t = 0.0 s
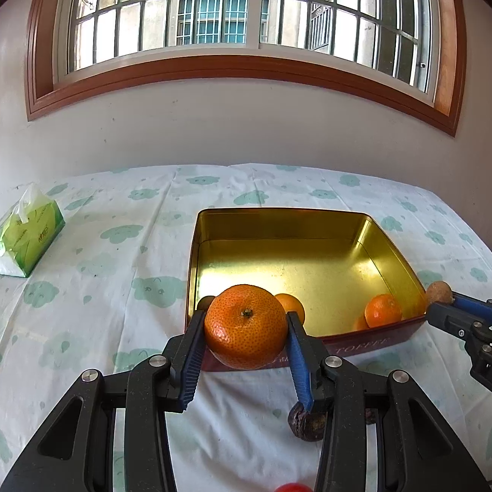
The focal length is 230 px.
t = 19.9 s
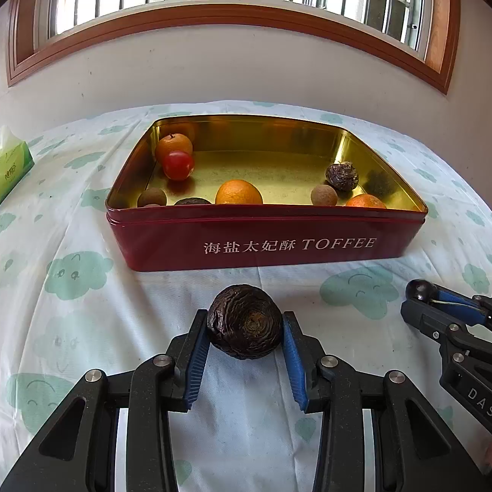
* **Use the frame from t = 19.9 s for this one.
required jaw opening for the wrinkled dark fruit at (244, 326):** 36 mm
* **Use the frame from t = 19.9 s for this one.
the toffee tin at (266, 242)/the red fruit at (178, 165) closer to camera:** the toffee tin
